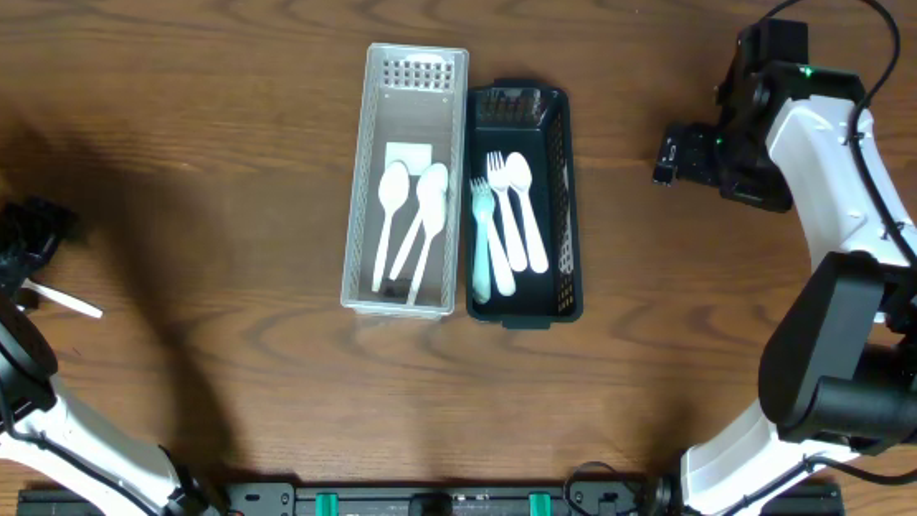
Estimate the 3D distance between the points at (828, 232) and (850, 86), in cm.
16.4
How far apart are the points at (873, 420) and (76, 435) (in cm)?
54.8
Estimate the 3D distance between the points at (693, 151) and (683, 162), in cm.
1.7
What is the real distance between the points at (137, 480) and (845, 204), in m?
0.580
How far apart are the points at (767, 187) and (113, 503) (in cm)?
68.7
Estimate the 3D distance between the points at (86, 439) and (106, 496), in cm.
7.0
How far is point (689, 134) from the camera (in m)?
0.793
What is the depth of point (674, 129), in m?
0.817
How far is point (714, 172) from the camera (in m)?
0.772
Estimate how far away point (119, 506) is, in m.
0.633
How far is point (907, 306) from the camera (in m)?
0.482
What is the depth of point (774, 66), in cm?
61.6
